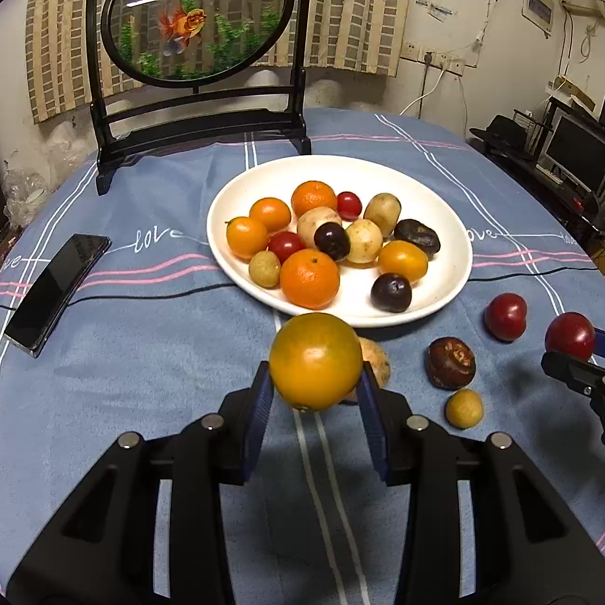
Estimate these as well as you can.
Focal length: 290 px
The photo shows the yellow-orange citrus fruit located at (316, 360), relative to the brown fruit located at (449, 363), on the left.
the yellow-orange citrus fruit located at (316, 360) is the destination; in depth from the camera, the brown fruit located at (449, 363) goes closer
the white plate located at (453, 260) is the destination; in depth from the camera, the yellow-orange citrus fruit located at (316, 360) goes farther
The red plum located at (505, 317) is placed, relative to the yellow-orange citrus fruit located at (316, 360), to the right in this shot.
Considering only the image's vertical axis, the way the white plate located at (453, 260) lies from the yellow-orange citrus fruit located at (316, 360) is up.
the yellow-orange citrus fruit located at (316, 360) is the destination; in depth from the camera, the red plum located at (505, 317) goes closer
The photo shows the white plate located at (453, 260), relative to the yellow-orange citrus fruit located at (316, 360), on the right.
